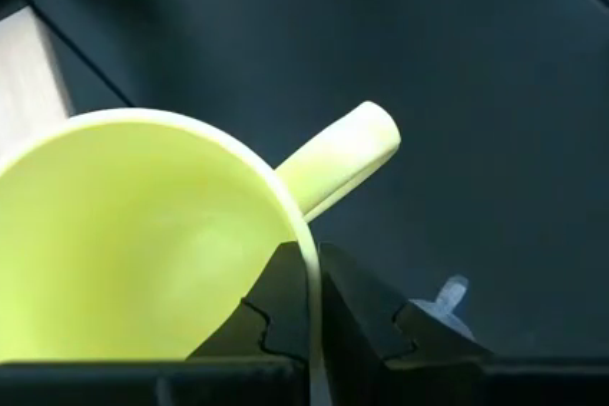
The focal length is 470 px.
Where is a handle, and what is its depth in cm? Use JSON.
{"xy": [340, 158], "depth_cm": 10.7}
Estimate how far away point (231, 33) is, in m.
0.439
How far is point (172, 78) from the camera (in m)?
0.439
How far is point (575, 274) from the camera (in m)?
0.327
